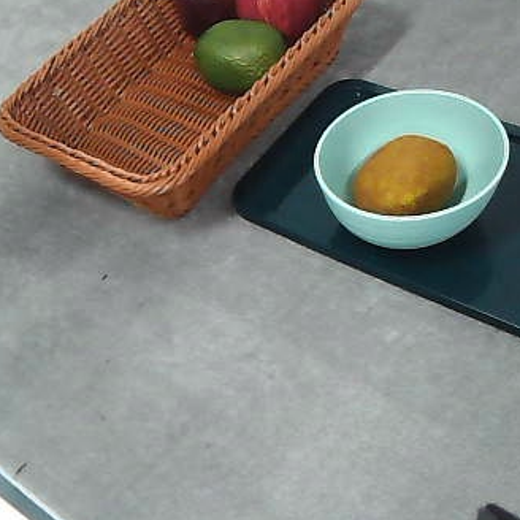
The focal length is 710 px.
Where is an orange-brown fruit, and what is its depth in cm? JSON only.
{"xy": [406, 175], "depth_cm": 45.7}
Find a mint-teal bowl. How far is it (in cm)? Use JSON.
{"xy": [344, 132], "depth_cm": 49.1}
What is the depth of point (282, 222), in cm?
52.2
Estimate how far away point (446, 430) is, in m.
0.41
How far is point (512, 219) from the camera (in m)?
0.48
